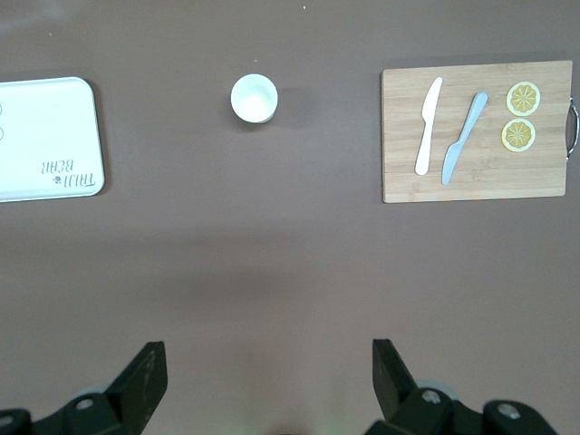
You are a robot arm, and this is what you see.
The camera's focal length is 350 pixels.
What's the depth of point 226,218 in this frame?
67.0 cm
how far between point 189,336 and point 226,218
25.1 cm
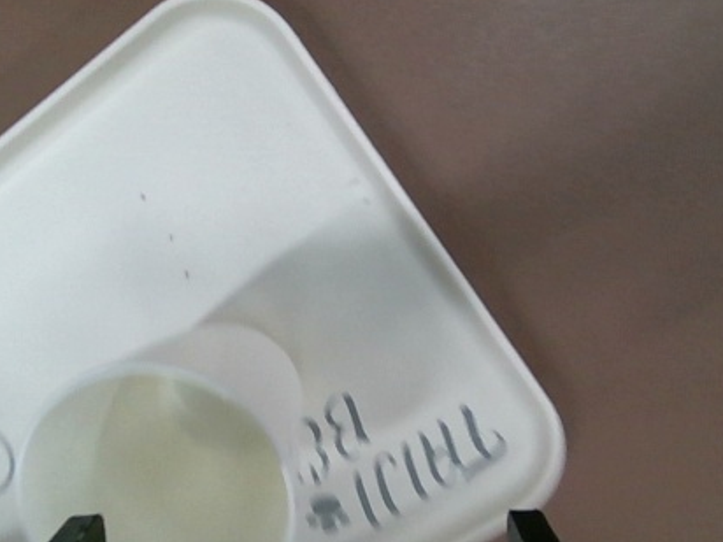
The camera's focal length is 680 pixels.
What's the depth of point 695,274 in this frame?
24.1 cm
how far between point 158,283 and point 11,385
7.7 cm
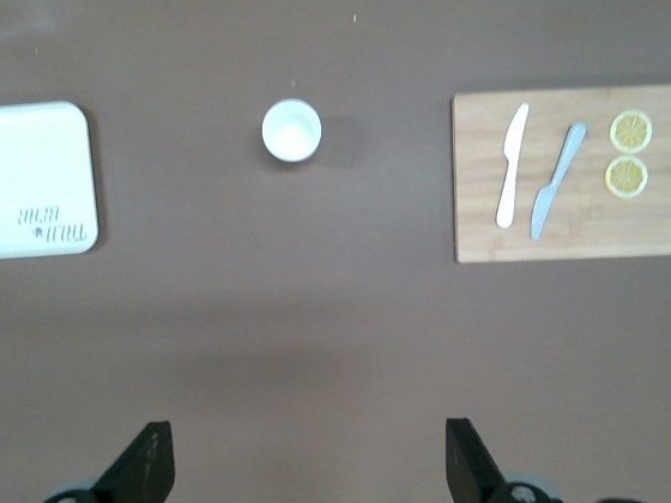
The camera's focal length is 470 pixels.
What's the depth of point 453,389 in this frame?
68.2 cm
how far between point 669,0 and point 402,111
39.8 cm
